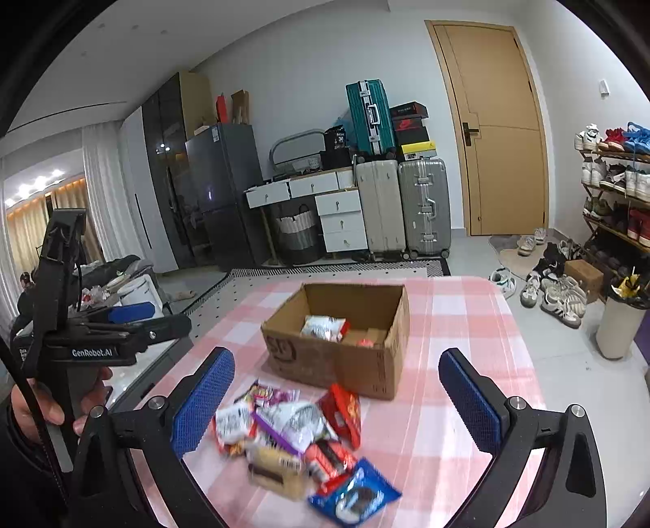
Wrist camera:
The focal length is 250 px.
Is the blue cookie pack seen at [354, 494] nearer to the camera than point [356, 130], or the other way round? The blue cookie pack seen at [354, 494] is closer.
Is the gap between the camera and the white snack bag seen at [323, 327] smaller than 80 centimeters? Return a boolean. True
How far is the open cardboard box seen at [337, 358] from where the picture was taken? It's about 34.5 centimeters away.
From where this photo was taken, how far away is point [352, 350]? Around 32.7 centimeters.
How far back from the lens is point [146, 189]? I'd estimate 261.1 centimeters.
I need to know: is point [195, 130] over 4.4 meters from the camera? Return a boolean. False
